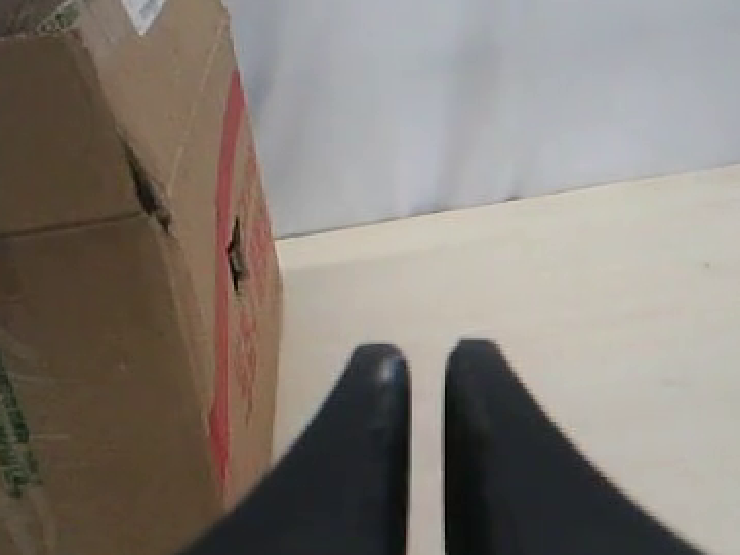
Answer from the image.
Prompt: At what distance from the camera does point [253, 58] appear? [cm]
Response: 63.6 cm.

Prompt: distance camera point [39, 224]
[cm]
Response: 31.5 cm.

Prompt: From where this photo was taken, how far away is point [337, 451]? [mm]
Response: 90 mm.

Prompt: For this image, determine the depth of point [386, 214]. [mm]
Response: 705 mm.

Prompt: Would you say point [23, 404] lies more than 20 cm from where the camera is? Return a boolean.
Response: True

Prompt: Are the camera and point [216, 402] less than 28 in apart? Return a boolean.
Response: True

